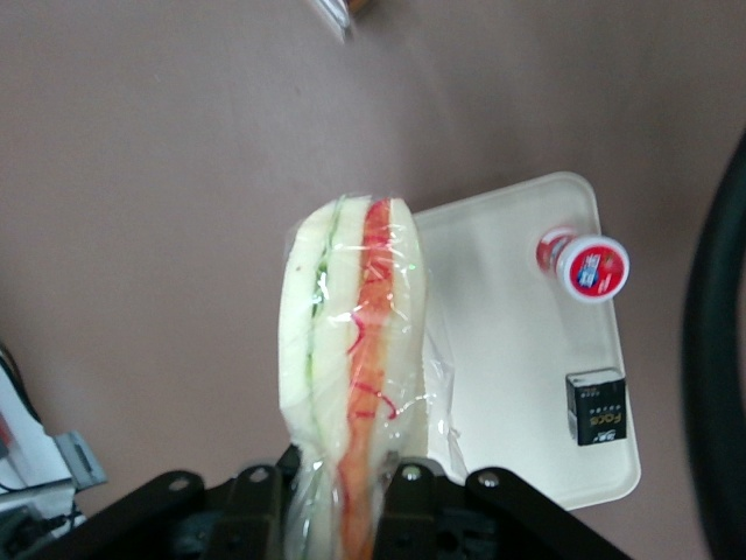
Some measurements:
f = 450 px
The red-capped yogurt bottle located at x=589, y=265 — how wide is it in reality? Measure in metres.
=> 0.054 m
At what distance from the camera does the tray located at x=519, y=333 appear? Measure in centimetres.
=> 47.3 cm
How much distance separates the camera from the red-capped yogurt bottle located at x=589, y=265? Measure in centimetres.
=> 37.0 cm
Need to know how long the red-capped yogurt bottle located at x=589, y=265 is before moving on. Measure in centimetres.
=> 8.7 cm
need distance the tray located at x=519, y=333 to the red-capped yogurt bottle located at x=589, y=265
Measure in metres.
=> 0.126 m
